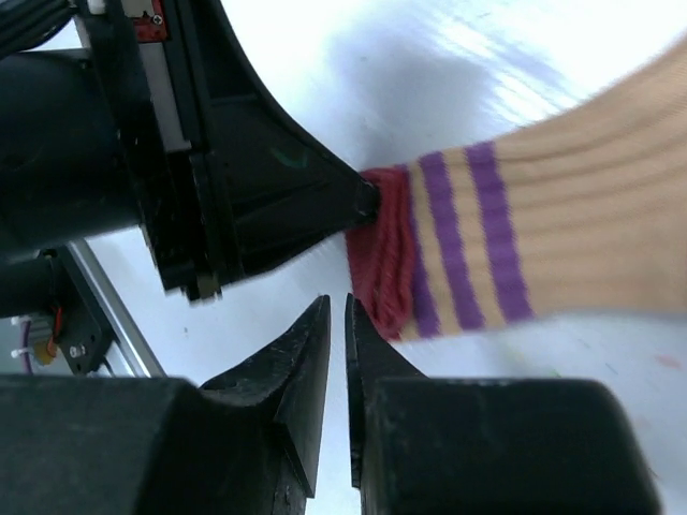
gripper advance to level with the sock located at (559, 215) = 0.038 meters.
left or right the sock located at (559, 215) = Right.
